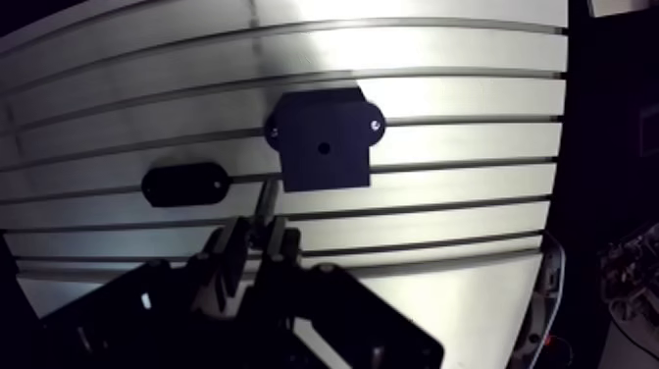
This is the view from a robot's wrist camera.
Which one is less deep in the scene, the point at (34, 270) or the point at (341, 176)? I'd say the point at (341, 176).
Tell me the distance from the camera to the point at (345, 67). In cm, please. Roughly 34.2 centimetres from the viewpoint.
depth of the point at (487, 236)
In cm, please. 42.9 centimetres, roughly.
Between the point at (487, 236) and the point at (345, 67), what's the distance, in cm? 26.3 centimetres or so.
Is the point at (134, 233) farther from the camera than the point at (296, 185)? yes
I want to know how far the point at (34, 270) is from the point at (296, 185). In cm, please. Straight line: 48.0 centimetres.
Checking: how far is the point at (642, 114) from my camera right now, in cm? It's roughly 129.0 centimetres from the lens.
